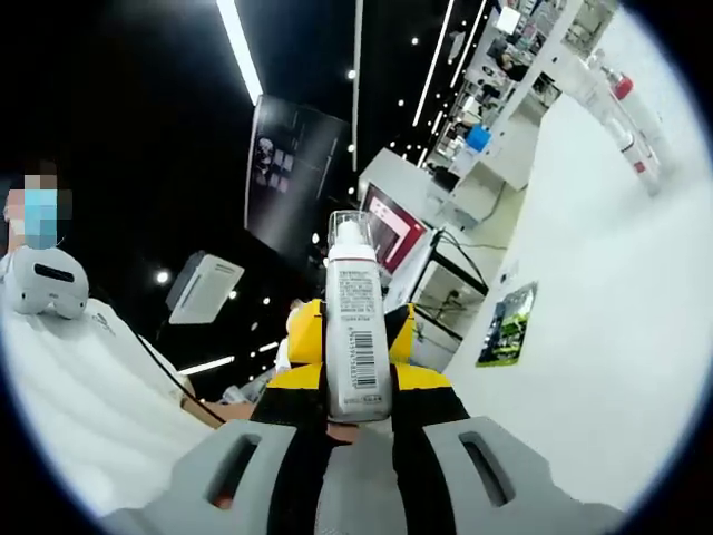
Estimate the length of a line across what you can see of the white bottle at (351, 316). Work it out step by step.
True size ≈ 2.8 cm
Opposite edges: (325, 318), (383, 315)
Size in pixels = sqrt((383 - 325)^2 + (318 - 315)^2) = 58 px
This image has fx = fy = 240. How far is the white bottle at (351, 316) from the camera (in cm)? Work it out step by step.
Distance from the camera = focal length * true size / size in pixels = 240 * 2.8 / 58 = 11.6 cm
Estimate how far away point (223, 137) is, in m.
1.740
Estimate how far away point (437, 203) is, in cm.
429.6
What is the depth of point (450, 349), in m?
1.714
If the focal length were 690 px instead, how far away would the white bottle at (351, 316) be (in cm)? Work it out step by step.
Distance from the camera = focal length * true size / size in pixels = 690 * 2.8 / 58 = 33.3 cm
